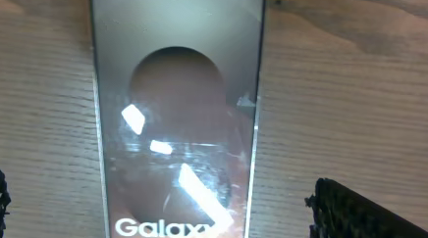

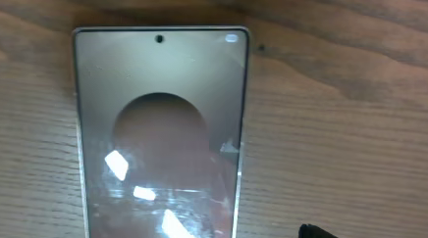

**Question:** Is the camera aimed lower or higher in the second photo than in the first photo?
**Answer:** higher

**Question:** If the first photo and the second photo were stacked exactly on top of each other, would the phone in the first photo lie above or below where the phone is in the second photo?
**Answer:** above

